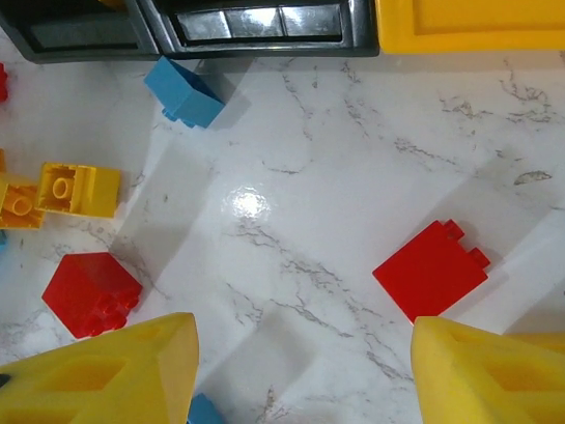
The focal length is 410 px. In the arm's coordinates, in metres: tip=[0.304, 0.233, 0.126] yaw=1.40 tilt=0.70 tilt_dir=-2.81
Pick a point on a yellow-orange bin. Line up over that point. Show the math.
Yellow-orange bin: pixel (489, 8)
Spot straight below the gripper: (388, 294)
Offset right in the picture ≈ 0.049 m
Offset up in the picture ≈ 0.112 m
Picture right, in the arm's axes = (cos(yaw), sin(yaw)) = (cos(1.40), sin(1.40)) = (0.170, 0.985)
Picture up, in the arm's axes = (-sin(yaw), cos(yaw)) = (-0.985, 0.170)
Move = offset right * picture right + offset up * picture up = 0.049 * (0.170, 0.985) + 0.112 * (-0.985, 0.170) = (-0.102, 0.067) m
Target = tip + move = (0.304, 0.233) + (-0.102, 0.067) = (0.202, 0.300) m
Length of the move = sqrt((-0.102)^2 + 0.067^2) = 0.122 m
Lined up before the move (within 0.02 m)? 0.122 >= 0.02, so no
